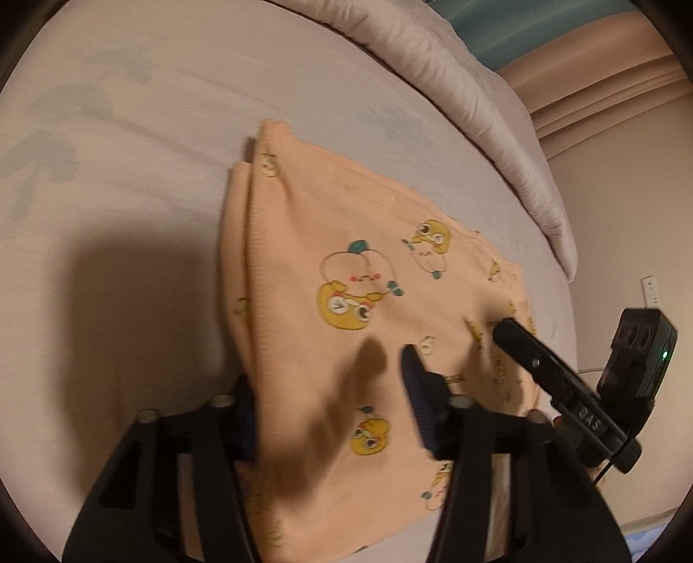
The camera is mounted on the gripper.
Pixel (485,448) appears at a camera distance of 0.053 meters.
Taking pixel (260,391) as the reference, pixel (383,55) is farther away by 0.152 meters.
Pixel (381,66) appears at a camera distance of 0.250 meters.
